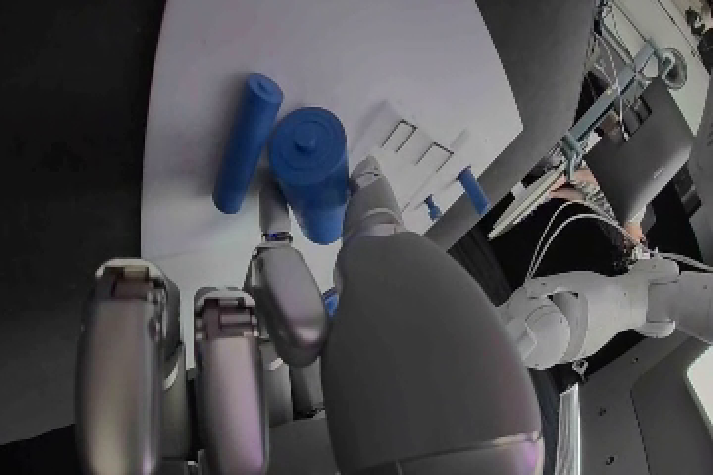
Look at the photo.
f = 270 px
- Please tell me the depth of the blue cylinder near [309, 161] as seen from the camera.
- roughly 10.2 centimetres
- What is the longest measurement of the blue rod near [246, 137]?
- roughly 4.7 centimetres
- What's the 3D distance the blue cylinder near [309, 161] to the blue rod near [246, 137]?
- roughly 2.6 centimetres
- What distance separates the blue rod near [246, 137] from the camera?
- roughly 8.7 centimetres
